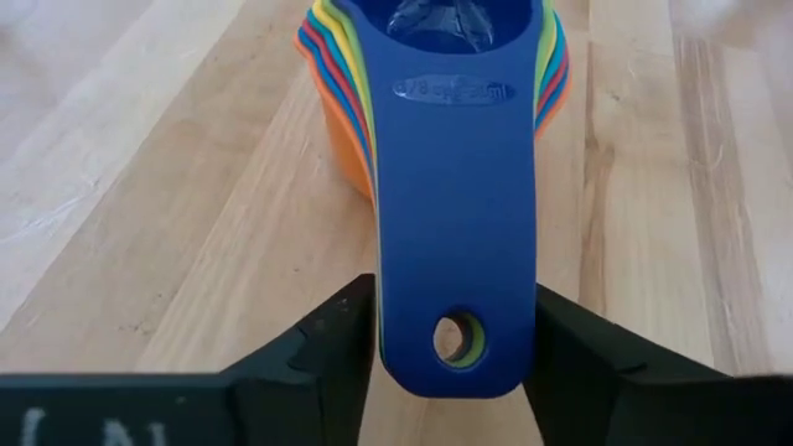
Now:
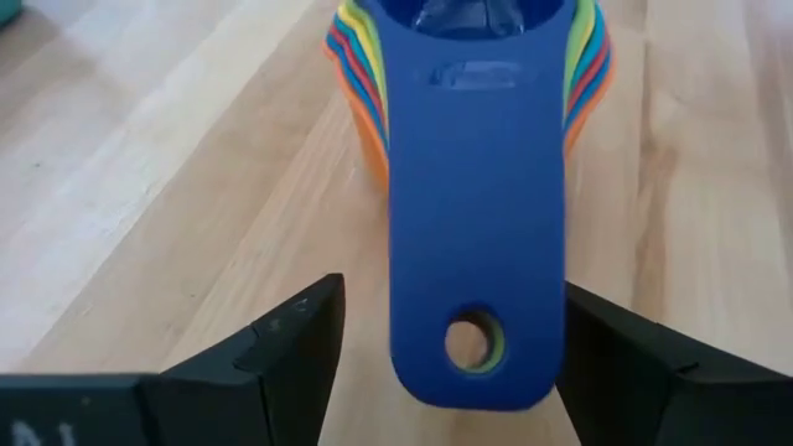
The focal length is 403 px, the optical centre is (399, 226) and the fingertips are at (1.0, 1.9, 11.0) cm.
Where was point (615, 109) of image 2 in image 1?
[566, 110]
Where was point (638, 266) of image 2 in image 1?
[584, 255]
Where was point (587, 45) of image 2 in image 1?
[551, 59]
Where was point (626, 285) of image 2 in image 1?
[574, 271]
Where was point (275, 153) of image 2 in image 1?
[235, 143]
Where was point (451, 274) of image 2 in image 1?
[442, 281]
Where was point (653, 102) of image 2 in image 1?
[595, 101]
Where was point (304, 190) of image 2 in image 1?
[269, 182]
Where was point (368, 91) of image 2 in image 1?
[346, 94]
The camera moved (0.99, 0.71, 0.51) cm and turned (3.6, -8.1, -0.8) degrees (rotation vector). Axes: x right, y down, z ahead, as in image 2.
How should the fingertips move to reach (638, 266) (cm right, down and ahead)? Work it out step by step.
In image 1: (584, 255)
Lens distortion: small
With the camera's turn undone = (584, 255) rotated by (-3.6, 8.1, 0.8) degrees = (659, 287)
Parallax in x = 659 - 638 = 21 px
Pixels from centre = 659 - 399 = 260 px
Depth = (focal length × move right - pixels from centre × move ahead) / parallax = (403 × 0.99 - 260 × 0.51) / 21 = (398.97 - 132.6) / 21 = 266.37 / 21 = 12.7 cm
Right of the camera = (x - centre x) × depth / focal length = (638 - 399) × 12.7 / 403 = 7.5 cm
Down from the camera = (y - centre y) × depth / focal length = (266 - 226) × 12.7 / 403 = 1.3 cm
From the fingertips = (right, down, depth) - fingertips = (7.5, 1.3, 12.7) - (1.0, 1.9, 11.0) = (6.5, -0.6, 1.7) cm
If I closed now, would that point be between the fingertips? no
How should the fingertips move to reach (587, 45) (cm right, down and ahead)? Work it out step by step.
In image 1: (551, 59)
Lens distortion: small
With the camera's turn undone = (551, 59) rotated by (-3.6, 8.1, 0.8) degrees = (618, 81)
Parallax in y = 81 - 45 = 36 px
Pixels from centre = 81 - 226 = -145 px
Depth = (focal length × move down - pixels from centre × move ahead) / parallax = (403 × 0.71 - (-145) × 0.51) / 36 = (286.13 - (-73.95)) / 36 = 360.08 / 36 = 10.0 cm
Right of the camera = (x - centre x) × depth / focal length = (587 - 399) × 10.0 / 403 = 4.7 cm
Down from the camera = (y - centre y) × depth / focal length = (45 - 226) × 10.0 / 403 = -4.5 cm
From the fingertips = (right, down, depth) - fingertips = (4.7, -4.5, 10.0) - (1.0, 1.9, 11.0) = (3.7, -6.4, -1.0) cm
If I closed now, would that point be between the fingertips? no
